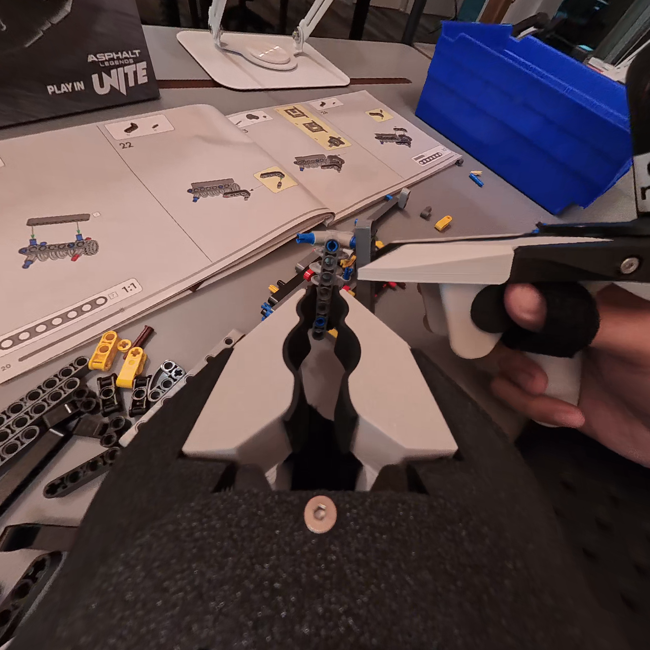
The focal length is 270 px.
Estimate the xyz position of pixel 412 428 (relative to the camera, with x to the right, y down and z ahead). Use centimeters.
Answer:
(2.2, 2.6, 7.0)

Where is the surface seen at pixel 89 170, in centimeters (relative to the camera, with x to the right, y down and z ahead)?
(-19.0, -12.5, 22.0)

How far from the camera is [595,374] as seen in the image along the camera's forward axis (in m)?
0.155

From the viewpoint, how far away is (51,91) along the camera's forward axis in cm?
24.0

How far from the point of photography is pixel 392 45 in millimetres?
595

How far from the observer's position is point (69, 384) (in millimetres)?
147

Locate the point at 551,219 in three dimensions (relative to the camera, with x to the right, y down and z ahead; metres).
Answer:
(0.302, -0.140, 0.363)

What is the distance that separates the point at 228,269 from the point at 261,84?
326 millimetres

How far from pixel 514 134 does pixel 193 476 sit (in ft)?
1.615

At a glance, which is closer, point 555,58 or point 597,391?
point 597,391

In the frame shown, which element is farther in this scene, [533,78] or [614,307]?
[533,78]

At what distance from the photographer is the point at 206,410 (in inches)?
2.90

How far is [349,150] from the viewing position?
332mm

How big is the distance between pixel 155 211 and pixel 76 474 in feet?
0.608

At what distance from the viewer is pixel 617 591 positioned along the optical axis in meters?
0.140

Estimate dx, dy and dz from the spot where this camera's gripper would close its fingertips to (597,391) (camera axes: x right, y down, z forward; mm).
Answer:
(157, 53, 5)

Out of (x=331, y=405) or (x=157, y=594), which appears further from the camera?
(x=331, y=405)

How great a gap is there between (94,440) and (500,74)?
534mm

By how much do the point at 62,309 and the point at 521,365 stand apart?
279mm

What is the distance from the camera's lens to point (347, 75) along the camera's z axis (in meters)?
0.458

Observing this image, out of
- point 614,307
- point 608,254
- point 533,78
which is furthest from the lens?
point 533,78

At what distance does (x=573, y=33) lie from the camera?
3.928 m

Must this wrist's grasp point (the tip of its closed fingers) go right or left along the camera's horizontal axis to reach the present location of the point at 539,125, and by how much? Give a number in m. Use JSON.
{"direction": "right", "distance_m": 0.262}

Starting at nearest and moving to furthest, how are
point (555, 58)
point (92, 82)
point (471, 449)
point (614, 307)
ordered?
point (471, 449)
point (614, 307)
point (92, 82)
point (555, 58)

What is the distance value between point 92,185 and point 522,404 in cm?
34.6

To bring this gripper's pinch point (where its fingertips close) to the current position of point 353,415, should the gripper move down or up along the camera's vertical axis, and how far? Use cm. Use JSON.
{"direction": "down", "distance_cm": 3.9}

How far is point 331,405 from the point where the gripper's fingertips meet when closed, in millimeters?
72
